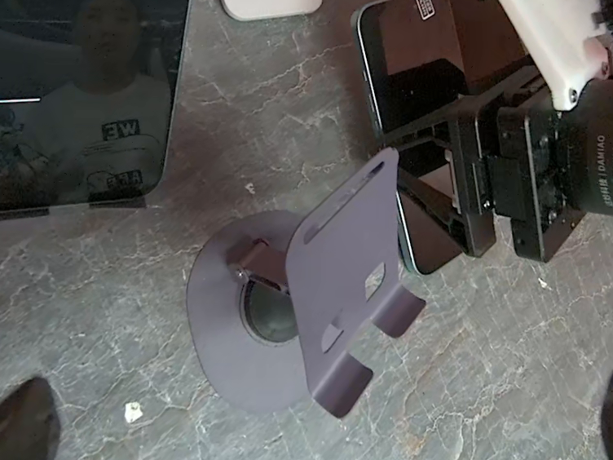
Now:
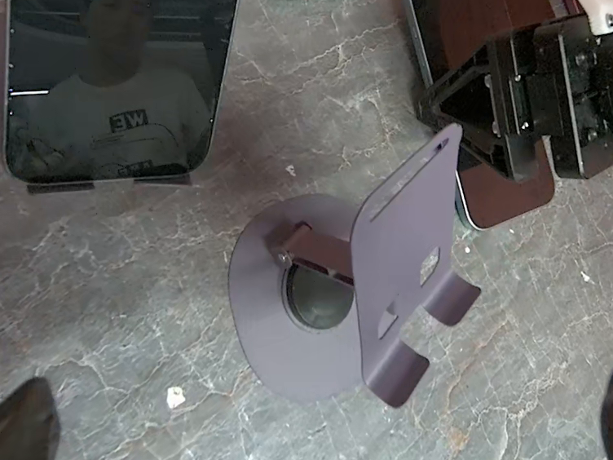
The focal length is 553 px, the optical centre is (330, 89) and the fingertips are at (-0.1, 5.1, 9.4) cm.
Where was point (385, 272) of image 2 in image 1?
[328, 286]
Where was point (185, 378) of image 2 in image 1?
[143, 393]
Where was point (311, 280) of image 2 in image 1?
[268, 296]
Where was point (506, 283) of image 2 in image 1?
[463, 292]
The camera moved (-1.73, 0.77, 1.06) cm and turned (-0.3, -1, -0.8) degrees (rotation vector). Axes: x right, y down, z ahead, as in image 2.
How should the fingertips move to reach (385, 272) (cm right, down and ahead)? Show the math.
In image 1: (328, 286)
Lens distortion: small
Without the rotation = (328, 286) rotated by (0.3, 1, 0.8) degrees = (335, 283)
Parallax in x = 335 − 385 = -50 px
Pixels from centre = 335 − 330 = 5 px
Depth = (focal length × move right − pixels from centre × move ahead) ÷ parallax = (553 × (-1.73) − 5 × 1.06) ÷ (-50) = (-956.69 − 5.3) ÷ (-50) = -961.99 ÷ (-50) = 19.2 cm
Right of the camera ≈ 1.9 cm
Down from the camera ≈ 5.9 cm
From the fingertips = (right, down, depth) − fingertips = (1.9, 5.9, 19.2) − (-0.1, 5.1, 9.4) = (2.0, 0.8, 9.8) cm
Between the fingers? no
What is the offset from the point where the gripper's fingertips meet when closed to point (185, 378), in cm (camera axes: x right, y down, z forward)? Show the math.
In image 1: (143, 393)
Lens distortion: small
Without the rotation = (143, 393) rotated by (0.3, 1, 0.8) degrees = (150, 385)
Parallax in x = 150 − 185 = -35 px
Pixels from centre = 150 − 330 = -180 px
Depth = (focal length × move right − pixels from centre × move ahead) ÷ parallax = (553 × (-1.73) − (-180) × 1.06) ÷ (-35) = (-956.69 − (-190.8)) ÷ (-35) = -765.89 ÷ (-35) = 21.9 cm
Right of the camera ≈ -5.7 cm
Down from the camera ≈ 10.7 cm
From the fingertips = (right, down, depth) − fingertips = (-5.7, 10.7, 21.9) − (-0.1, 5.1, 9.4) = (-5.6, 5.6, 12.5) cm
Between the fingers? no
